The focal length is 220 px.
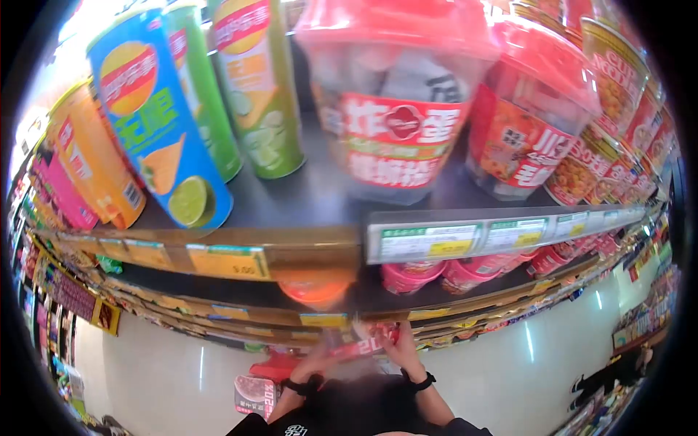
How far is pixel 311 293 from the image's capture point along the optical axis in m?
0.287

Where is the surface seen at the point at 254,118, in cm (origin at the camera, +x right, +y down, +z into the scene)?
(-8.2, -8.5, 17.4)

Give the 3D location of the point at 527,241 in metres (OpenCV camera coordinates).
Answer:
(0.188, 0.029, 0.174)

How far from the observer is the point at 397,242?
0.167m

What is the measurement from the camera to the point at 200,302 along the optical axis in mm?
382

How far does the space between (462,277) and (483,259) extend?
7.0 centimetres

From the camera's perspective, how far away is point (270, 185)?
0.781ft

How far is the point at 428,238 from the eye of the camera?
16.4 centimetres

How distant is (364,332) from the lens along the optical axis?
0.462 m

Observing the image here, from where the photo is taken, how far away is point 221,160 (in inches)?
8.31

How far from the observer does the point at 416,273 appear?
0.313 metres

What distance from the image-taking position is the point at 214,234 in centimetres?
19.1

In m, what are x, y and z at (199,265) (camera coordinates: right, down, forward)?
(-0.153, 0.055, 0.191)
